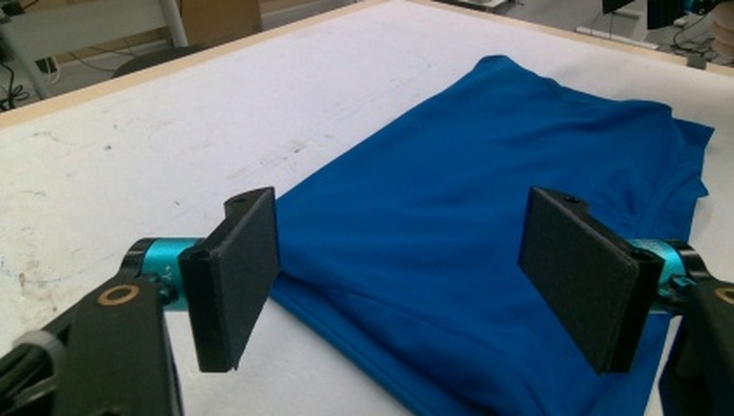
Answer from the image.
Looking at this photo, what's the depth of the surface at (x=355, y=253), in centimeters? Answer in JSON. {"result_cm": 21.1}
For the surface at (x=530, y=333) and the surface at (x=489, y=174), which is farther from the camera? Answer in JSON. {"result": "surface at (x=489, y=174)"}
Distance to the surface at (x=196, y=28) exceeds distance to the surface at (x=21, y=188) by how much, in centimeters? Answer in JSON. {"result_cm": 173.1}
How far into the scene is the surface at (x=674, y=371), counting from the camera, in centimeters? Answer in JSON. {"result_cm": 7.2}
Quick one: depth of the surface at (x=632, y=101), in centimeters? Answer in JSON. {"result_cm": 33.8}
